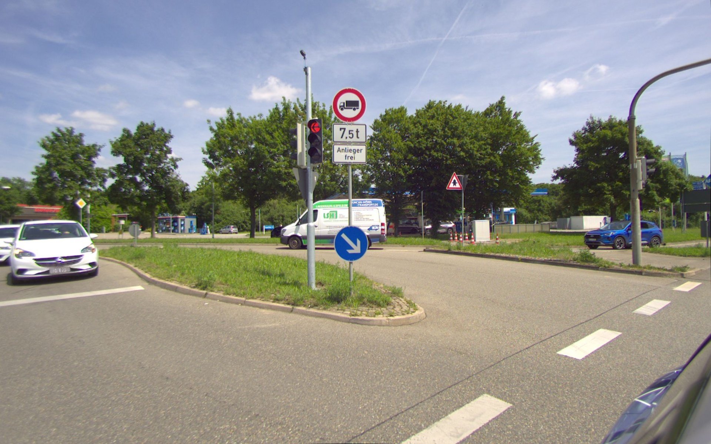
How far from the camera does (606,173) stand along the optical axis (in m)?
35.9

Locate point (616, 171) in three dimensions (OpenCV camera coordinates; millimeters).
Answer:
(26194, -4373, 36252)

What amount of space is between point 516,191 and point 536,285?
2791cm

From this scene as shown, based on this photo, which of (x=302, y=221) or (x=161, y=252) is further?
(x=302, y=221)

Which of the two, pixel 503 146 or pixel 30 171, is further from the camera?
pixel 30 171

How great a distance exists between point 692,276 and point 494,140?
22.7 m

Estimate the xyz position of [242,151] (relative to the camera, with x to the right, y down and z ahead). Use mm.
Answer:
(-10689, -6281, 36307)

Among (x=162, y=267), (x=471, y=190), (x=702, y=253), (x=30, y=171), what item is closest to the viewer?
(x=162, y=267)

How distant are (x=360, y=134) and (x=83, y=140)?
150 ft

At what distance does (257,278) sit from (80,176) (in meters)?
39.9

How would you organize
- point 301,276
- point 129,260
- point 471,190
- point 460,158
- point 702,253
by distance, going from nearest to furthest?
point 301,276, point 129,260, point 702,253, point 460,158, point 471,190

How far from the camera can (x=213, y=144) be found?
1322 inches

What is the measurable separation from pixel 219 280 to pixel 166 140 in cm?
3423

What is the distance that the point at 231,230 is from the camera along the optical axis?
6794 centimetres

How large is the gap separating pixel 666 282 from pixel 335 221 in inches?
534

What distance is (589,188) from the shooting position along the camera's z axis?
38560 mm

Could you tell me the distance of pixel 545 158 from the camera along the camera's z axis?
98.9 ft

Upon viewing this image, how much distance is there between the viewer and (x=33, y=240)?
8866 mm

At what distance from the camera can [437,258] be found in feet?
45.6

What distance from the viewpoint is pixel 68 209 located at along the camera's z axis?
38596 millimetres

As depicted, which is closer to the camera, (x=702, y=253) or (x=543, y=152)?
(x=702, y=253)

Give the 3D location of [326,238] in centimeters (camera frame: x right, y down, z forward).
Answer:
(-127, 103, 1929)

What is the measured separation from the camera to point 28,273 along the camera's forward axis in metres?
8.32
